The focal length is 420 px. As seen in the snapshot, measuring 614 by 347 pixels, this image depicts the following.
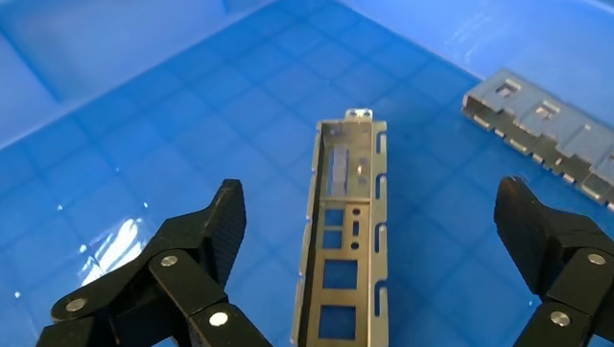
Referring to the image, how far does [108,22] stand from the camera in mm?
252

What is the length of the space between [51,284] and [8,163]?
8.8 cm

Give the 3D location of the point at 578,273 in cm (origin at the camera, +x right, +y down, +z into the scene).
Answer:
(6.6, 2.4, 9.5)

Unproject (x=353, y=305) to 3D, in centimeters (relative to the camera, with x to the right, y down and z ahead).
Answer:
(2.0, 5.4, 17.1)

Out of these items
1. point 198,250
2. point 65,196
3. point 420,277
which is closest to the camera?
point 198,250

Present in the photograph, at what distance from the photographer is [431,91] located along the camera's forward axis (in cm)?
24.3

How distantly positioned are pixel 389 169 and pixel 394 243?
4.3 cm

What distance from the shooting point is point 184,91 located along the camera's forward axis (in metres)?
0.27

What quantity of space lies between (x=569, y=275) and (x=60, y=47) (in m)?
0.27

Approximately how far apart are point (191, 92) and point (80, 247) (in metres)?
0.11

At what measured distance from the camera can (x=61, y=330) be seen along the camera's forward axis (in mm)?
91

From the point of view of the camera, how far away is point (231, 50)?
0.28 meters

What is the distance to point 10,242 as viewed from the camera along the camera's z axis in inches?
8.53

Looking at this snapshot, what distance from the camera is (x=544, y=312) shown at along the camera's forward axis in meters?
0.08

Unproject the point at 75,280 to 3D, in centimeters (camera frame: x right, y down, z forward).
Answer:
(-10.5, 4.9, 20.0)

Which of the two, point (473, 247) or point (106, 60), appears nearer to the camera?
point (473, 247)

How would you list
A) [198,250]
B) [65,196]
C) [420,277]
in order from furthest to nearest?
[65,196] > [420,277] > [198,250]

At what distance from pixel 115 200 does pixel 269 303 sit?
10.1cm

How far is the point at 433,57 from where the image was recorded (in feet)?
0.85

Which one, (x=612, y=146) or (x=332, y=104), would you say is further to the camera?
(x=332, y=104)

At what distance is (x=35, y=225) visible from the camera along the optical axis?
0.724 ft

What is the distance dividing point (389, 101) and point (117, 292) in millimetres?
181

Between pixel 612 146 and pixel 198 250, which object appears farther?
pixel 612 146
